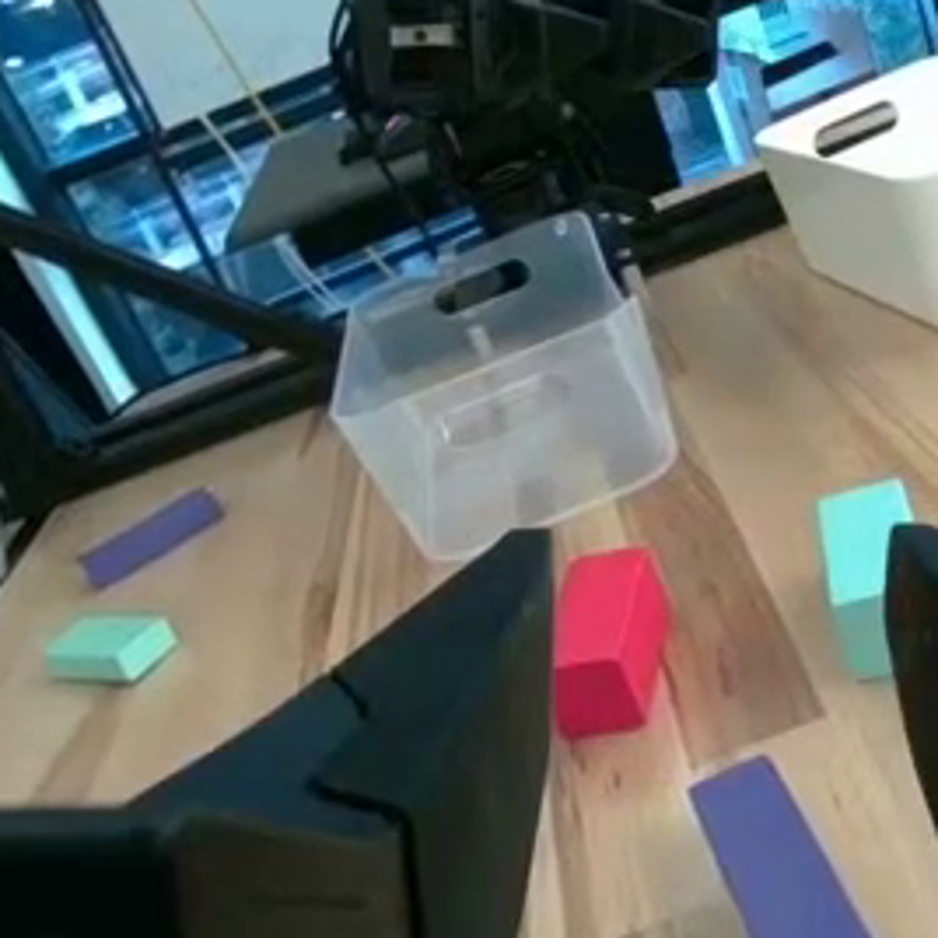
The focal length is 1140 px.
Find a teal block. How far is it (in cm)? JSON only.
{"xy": [859, 516], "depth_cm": 37.1}
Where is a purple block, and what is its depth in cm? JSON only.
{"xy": [803, 929], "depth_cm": 26.0}
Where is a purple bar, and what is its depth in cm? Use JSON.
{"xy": [190, 516], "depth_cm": 63.0}
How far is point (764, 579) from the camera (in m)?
0.41
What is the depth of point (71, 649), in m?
0.51
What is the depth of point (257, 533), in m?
0.60
